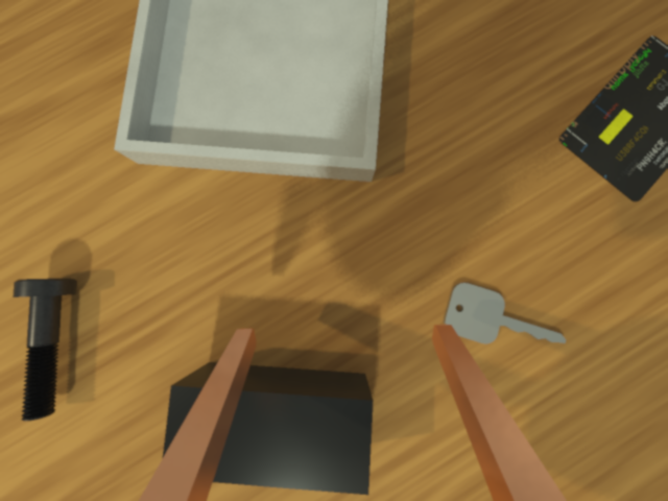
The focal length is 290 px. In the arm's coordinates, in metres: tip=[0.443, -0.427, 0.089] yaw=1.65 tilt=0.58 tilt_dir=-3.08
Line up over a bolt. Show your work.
Bolt: pixel (42, 341)
Going straight down, the gripper lands at: (342, 322)
Gap right in the picture ≈ -0.144 m
Gap up in the picture ≈ -0.003 m
Picture right, in the arm's axes = (cos(yaw), sin(yaw)) = (cos(1.65), sin(1.65)) = (-0.079, 0.997)
Picture up, in the arm's axes = (-sin(yaw), cos(yaw)) = (-0.997, -0.079)
Move = gap right * picture right + gap up * picture up = -0.144 * (-0.079, 0.997) + (-0.003) * (-0.997, -0.079) = (0.014, -0.143) m
Goal = tip + move = (0.443, -0.427) + (0.014, -0.143) = (0.457, -0.570) m
Distance to move = sqrt(0.014^2 + (-0.143)^2) = 0.144 m
Lined up before the move (within 0.02 m)? 0.144 >= 0.02, so no
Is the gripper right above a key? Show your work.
Key: pixel (486, 316)
Going straight down, the gripper lands at: (342, 322)
Gap right in the picture ≈ 0.074 m
Gap up in the picture ≈ 0.001 m
Picture right, in the arm's axes = (cos(yaw), sin(yaw)) = (cos(1.65), sin(1.65)) = (-0.079, 0.997)
Picture up, in the arm's axes = (-sin(yaw), cos(yaw)) = (-0.997, -0.079)
Move = gap right * picture right + gap up * picture up = 0.074 * (-0.079, 0.997) + 0.001 * (-0.997, -0.079) = (-0.007, 0.074) m
Goal = tip + move = (0.443, -0.427) + (-0.007, 0.074) = (0.436, -0.353) m
Distance to move = sqrt((-0.007)^2 + 0.074^2) = 0.074 m
Lined up (within 0.02 m)? 0.074 >= 0.02, so no
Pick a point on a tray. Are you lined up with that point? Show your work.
Tray: pixel (256, 87)
Going straight down, the gripper lands at: (342, 322)
Gap right in the picture ≈ -0.045 m
Gap up in the picture ≈ 0.132 m
Picture right, in the arm's axes = (cos(yaw), sin(yaw)) = (cos(1.65), sin(1.65)) = (-0.079, 0.997)
Picture up, in the arm's axes = (-sin(yaw), cos(yaw)) = (-0.997, -0.079)
Move = gap right * picture right + gap up * picture up = -0.045 * (-0.079, 0.997) + 0.132 * (-0.997, -0.079) = (-0.128, -0.055) m
Goal = tip + move = (0.443, -0.427) + (-0.128, -0.055) = (0.315, -0.482) m
Distance to move = sqrt((-0.128)^2 + (-0.055)^2) = 0.139 m
Lined up (within 0.02 m)? 0.139 >= 0.02, so no
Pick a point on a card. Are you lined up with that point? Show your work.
Card: pixel (627, 124)
Going straight down, the gripper lands at: (342, 322)
Gap right in the picture ≈ 0.161 m
Gap up in the picture ≈ 0.104 m
Picture right, in the arm's axes = (cos(yaw), sin(yaw)) = (cos(1.65), sin(1.65)) = (-0.079, 0.997)
Picture up, in the arm's axes = (-sin(yaw), cos(yaw)) = (-0.997, -0.079)
Move = gap right * picture right + gap up * picture up = 0.161 * (-0.079, 0.997) + 0.104 * (-0.997, -0.079) = (-0.116, 0.152) m
Goal = tip + move = (0.443, -0.427) + (-0.116, 0.152) = (0.327, -0.275) m
Distance to move = sqrt((-0.116)^2 + 0.152^2) = 0.191 m
Lined up (within 0.02 m)? 0.191 >= 0.02, so no
